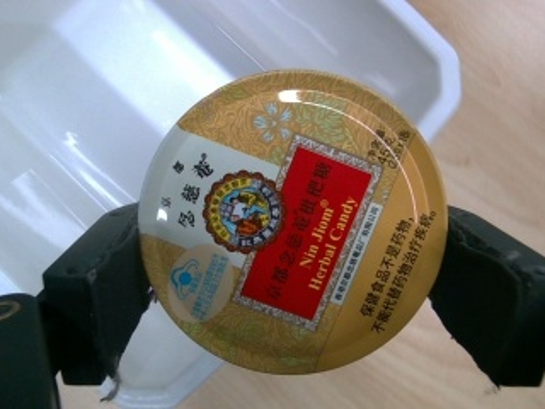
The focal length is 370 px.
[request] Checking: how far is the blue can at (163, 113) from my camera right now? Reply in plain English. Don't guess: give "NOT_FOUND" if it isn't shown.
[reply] NOT_FOUND
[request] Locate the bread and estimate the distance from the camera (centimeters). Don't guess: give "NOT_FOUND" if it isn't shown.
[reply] NOT_FOUND
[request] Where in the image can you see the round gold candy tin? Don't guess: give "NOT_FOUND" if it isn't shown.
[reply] (292, 222)
